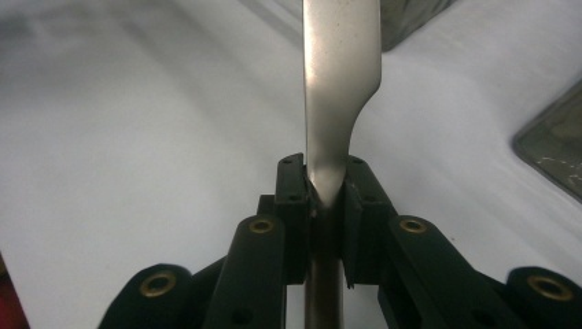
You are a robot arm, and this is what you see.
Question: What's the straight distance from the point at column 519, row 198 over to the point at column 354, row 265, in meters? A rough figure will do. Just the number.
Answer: 0.12

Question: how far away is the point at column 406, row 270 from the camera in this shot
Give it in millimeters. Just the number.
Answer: 58

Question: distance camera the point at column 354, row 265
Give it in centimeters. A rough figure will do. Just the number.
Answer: 8

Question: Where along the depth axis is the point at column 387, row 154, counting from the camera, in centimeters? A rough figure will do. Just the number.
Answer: 16

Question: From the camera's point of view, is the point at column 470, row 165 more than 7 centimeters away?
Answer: yes

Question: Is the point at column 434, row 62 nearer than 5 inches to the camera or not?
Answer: no

